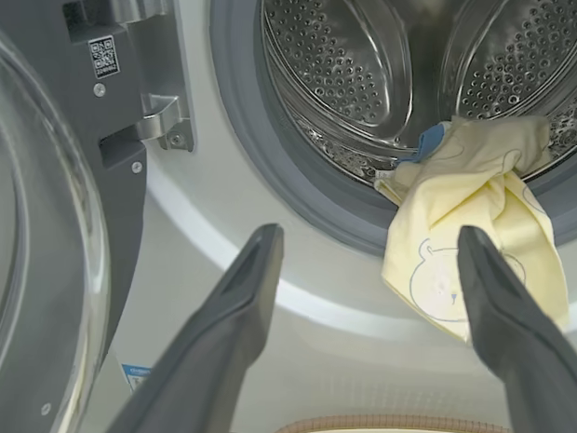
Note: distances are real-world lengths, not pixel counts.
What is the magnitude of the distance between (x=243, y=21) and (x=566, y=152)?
0.280 metres

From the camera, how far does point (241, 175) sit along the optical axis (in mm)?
349

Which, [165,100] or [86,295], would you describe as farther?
[165,100]

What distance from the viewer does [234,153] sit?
0.339m

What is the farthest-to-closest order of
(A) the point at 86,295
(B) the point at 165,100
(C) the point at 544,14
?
(C) the point at 544,14 > (B) the point at 165,100 > (A) the point at 86,295

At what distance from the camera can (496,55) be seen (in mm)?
544

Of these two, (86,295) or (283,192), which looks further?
(283,192)

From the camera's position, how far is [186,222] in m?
0.370

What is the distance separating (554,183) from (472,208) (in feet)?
0.240

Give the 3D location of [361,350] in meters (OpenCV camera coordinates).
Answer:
(0.067, 0.122, 0.424)

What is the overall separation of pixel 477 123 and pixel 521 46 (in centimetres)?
19.3

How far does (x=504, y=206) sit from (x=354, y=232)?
12.2 centimetres

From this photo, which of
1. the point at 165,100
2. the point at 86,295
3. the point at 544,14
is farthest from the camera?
the point at 544,14

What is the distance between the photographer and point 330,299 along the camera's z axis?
16.22 inches

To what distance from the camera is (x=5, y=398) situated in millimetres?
261

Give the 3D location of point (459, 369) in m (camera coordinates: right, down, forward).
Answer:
(0.157, 0.142, 0.417)

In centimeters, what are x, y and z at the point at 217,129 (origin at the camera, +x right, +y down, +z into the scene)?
(-4.9, -6.1, 32.9)

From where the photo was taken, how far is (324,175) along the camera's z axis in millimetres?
365

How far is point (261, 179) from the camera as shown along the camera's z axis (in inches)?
13.71

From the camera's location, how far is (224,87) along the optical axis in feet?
0.994

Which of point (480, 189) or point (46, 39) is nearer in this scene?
point (46, 39)

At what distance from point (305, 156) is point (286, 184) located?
1.15 inches

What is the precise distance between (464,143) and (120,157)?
0.306m
